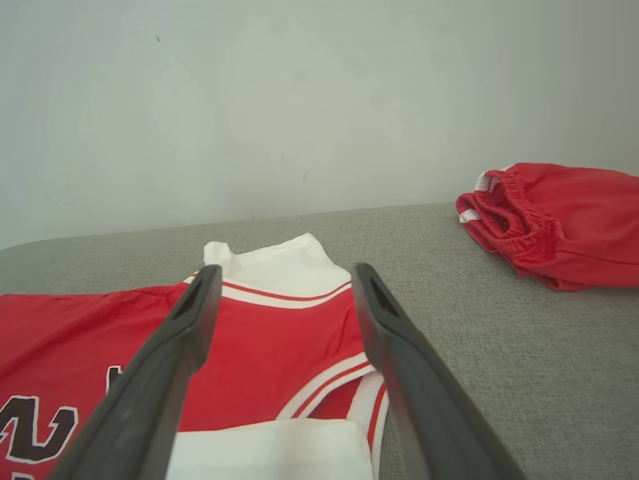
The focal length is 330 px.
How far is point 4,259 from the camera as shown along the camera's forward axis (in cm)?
46.1

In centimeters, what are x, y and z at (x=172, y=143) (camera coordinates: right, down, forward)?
(-24.8, -16.4, 53.6)

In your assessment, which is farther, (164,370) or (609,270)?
(609,270)

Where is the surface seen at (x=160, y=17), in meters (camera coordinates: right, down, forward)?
(-0.225, -0.314, 0.437)

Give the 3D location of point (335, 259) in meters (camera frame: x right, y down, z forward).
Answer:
(0.015, 0.018, 0.309)

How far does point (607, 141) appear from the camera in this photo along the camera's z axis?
1.500 ft

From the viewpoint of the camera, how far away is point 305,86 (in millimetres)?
465

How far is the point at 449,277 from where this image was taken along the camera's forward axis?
265 mm

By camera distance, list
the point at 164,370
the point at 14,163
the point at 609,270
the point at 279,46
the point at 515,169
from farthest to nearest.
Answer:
the point at 14,163 > the point at 279,46 > the point at 515,169 > the point at 609,270 > the point at 164,370

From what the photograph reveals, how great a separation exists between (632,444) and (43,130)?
32.33 inches

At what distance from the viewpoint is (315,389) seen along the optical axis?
0.615ft

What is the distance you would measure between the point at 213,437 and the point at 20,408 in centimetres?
16.6

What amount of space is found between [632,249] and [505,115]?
29.3 cm

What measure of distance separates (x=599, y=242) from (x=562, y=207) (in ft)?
0.16

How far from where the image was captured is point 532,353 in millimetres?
202

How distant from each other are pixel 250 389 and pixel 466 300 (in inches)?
6.38

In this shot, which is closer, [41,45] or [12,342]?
[12,342]

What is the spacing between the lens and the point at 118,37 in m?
0.46

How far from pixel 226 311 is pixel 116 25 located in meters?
0.48

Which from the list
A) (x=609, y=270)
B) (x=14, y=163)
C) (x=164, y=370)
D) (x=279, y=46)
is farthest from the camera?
(x=14, y=163)

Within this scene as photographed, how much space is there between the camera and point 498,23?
0.40 m

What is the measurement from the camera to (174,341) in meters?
0.07

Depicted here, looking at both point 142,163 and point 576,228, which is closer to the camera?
point 576,228
